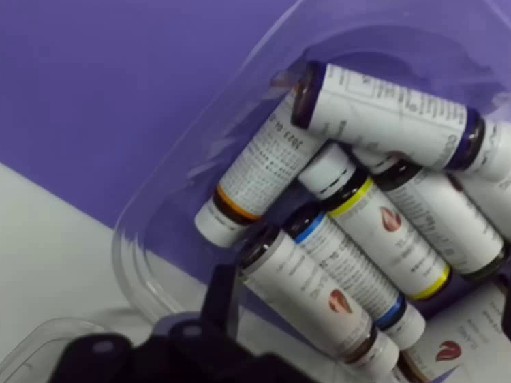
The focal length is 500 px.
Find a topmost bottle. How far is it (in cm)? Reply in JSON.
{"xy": [364, 111], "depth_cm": 16.4}
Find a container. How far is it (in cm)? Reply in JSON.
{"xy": [416, 33], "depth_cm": 19.9}
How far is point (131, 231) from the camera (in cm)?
23.9
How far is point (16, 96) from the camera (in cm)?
21.8
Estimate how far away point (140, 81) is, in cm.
21.3
